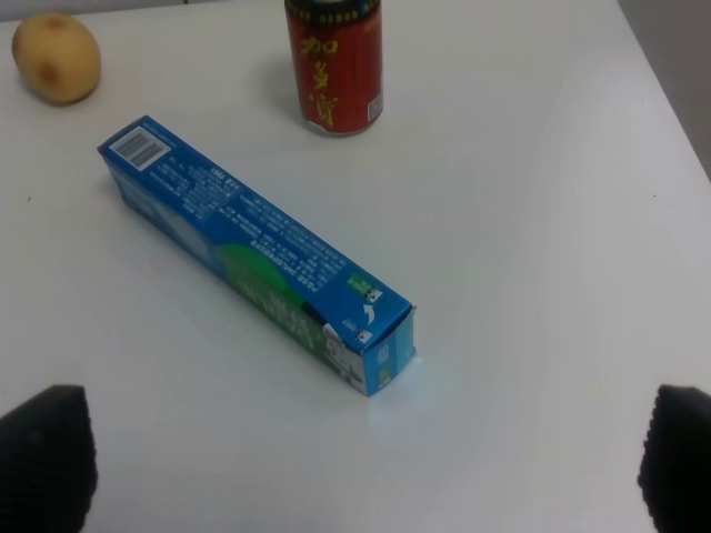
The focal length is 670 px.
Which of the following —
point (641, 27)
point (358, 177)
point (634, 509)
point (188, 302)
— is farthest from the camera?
point (641, 27)

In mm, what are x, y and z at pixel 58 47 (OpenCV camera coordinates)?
(-228, -173, 523)

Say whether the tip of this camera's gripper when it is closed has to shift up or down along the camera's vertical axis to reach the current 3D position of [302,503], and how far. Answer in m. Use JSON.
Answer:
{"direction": "down", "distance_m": 0.094}

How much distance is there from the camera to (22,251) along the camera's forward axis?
0.475m

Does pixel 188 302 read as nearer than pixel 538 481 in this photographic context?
No

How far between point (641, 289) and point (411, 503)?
0.200 m

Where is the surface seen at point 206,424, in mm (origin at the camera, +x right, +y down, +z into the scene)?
(-86, 90, 391)

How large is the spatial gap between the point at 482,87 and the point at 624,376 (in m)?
0.267

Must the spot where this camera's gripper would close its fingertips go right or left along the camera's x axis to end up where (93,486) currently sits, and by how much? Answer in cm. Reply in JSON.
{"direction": "left", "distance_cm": 5.1}

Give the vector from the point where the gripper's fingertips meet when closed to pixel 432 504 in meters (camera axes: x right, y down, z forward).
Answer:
(0.037, 0.093, 0.237)

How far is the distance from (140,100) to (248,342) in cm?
25.9

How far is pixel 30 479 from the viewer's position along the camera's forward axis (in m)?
0.098

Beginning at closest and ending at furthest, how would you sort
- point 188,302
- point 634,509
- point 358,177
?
point 634,509 → point 188,302 → point 358,177

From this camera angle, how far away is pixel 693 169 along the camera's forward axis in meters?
0.482

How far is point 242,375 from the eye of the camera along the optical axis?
408 millimetres

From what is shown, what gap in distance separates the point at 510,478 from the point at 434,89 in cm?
32.1

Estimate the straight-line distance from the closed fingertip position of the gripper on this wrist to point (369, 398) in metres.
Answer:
0.278

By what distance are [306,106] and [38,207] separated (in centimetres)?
21.1

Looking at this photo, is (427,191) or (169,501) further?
(427,191)

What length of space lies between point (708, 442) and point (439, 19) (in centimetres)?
56.0

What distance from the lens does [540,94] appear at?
1.764 ft

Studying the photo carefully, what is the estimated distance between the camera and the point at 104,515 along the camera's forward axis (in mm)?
364

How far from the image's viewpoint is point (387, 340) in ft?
1.176

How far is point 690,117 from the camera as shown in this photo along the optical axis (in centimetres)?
53.6

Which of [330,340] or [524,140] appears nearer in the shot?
[330,340]

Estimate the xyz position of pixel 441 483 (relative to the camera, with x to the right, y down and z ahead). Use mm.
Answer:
(48, 115, 363)

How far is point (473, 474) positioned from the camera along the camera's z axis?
0.364m
